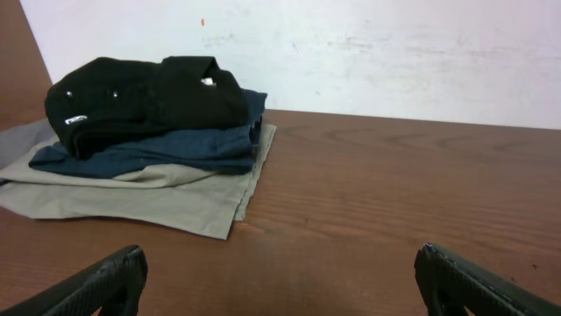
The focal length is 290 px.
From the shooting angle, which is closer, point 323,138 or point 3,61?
point 323,138

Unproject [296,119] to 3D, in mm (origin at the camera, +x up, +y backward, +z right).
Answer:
(77, -572, 27)

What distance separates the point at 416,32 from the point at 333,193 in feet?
1.15

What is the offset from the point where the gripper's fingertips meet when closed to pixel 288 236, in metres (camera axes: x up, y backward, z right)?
(-0.052, -0.219, 0.007)

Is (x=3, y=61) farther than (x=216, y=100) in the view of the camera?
Yes

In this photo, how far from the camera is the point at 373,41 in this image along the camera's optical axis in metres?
0.53

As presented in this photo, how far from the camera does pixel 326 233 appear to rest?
0.32m

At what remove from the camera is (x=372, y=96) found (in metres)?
0.58

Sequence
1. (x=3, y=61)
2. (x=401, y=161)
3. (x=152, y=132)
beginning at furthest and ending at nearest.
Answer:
(x=3, y=61), (x=401, y=161), (x=152, y=132)

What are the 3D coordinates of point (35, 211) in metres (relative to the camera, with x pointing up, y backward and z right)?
(-0.058, -0.311, -0.274)

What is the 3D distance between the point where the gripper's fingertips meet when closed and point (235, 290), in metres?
0.19

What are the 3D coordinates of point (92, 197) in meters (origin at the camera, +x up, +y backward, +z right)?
(-0.045, -0.321, -0.217)

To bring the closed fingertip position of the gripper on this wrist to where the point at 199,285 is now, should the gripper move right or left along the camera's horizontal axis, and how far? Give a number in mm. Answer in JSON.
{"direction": "left", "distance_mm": 76}

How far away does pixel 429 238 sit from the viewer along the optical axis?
12.60 inches

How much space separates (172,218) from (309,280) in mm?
161

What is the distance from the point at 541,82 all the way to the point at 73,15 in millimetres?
924

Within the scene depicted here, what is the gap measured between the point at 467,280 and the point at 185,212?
0.964 ft

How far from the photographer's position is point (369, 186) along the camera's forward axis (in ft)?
1.30

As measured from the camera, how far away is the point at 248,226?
1.060ft

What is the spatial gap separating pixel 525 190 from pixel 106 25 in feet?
2.57

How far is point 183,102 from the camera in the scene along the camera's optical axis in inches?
14.44

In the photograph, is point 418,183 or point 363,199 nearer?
point 363,199

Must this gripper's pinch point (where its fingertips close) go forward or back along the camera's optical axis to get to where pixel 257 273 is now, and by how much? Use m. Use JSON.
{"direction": "forward", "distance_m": 0.177}

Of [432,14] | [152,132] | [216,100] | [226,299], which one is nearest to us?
[226,299]

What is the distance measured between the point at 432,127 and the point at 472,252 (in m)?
0.33

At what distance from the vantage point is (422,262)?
0.09 m

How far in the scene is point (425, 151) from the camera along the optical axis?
488mm
